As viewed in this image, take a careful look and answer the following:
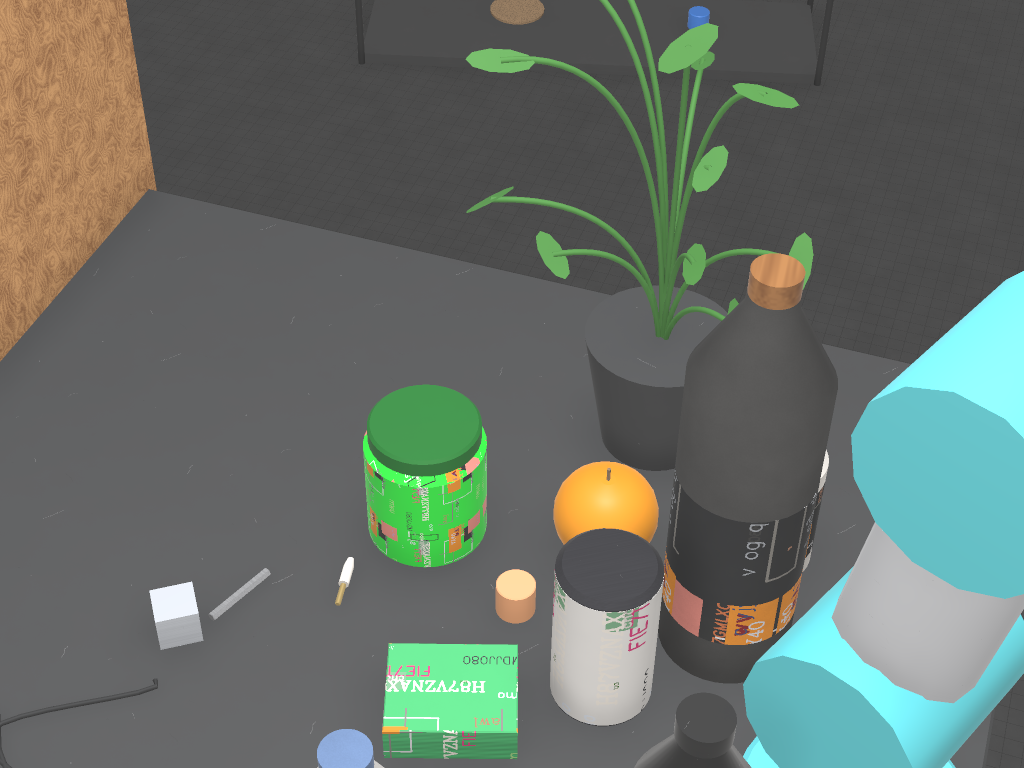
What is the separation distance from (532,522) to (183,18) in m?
1.93

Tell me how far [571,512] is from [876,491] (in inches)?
15.82

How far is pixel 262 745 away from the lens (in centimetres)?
106.4

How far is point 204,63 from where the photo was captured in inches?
109.80

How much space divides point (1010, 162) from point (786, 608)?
5.635 feet

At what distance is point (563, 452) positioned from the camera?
1.26 metres

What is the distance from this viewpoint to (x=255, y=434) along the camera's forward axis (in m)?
1.27

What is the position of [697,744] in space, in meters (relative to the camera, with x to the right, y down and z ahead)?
(0.090, 0.175, 0.819)

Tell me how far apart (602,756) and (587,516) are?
0.535ft

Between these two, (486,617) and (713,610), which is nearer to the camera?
(713,610)

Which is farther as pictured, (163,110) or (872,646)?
(163,110)

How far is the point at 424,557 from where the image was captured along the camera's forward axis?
115.9cm

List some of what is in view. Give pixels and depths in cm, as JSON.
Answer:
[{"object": "cylinder", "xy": [515, 596], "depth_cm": 112.2}, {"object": "can", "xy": [605, 625], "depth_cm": 100.4}]

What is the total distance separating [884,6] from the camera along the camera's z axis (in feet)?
9.68

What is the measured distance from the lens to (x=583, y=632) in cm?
101.5

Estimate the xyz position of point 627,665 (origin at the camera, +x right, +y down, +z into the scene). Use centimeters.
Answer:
(7.1, 17.2, 103.4)

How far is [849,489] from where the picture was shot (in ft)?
4.05

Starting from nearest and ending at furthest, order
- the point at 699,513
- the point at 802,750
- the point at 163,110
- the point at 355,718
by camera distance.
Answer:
1. the point at 802,750
2. the point at 699,513
3. the point at 355,718
4. the point at 163,110
